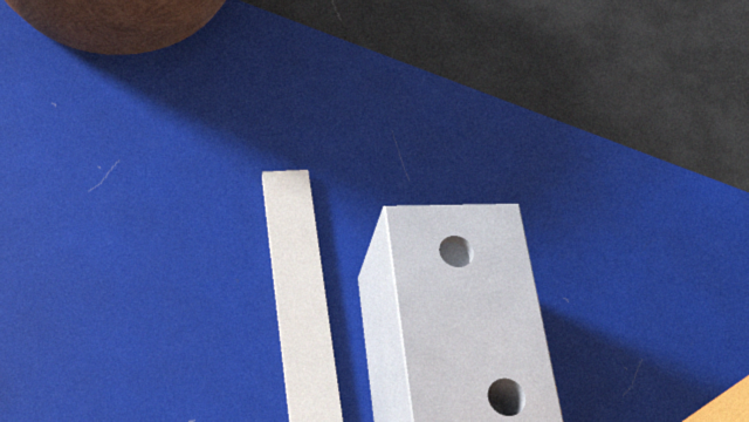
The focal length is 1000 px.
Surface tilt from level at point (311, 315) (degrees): 0
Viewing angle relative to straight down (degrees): 31
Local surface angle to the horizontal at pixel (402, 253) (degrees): 0
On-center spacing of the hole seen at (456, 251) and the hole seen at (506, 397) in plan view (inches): 2
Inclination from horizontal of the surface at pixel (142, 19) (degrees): 80
